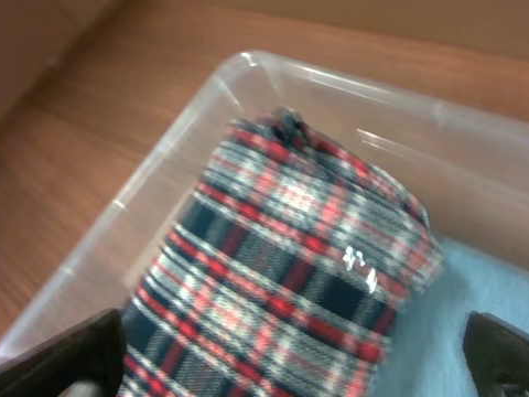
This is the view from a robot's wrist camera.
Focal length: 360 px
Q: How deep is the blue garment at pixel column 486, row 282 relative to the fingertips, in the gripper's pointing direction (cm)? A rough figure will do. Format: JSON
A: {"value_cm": 11}
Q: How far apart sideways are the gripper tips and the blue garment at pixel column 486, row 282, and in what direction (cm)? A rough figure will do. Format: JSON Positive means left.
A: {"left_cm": -11}
